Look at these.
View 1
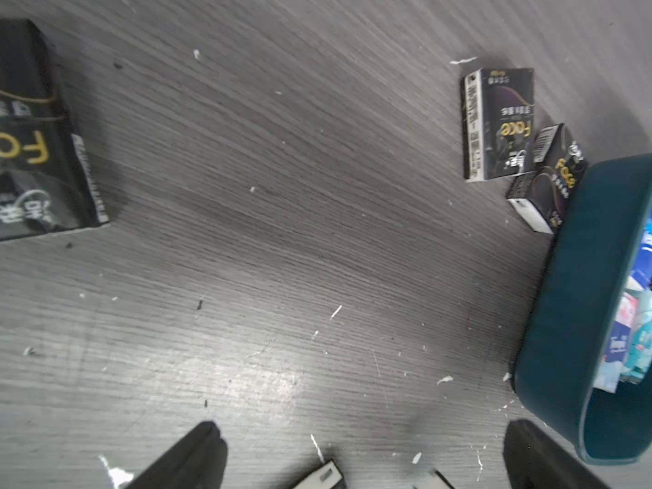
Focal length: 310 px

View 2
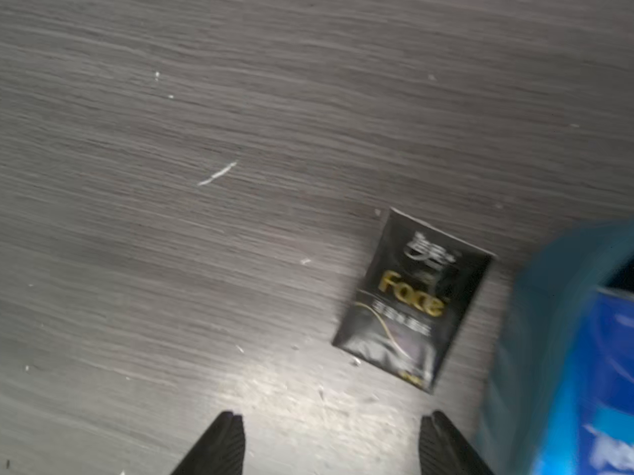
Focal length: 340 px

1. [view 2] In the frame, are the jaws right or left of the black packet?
left
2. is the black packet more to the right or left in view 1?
left
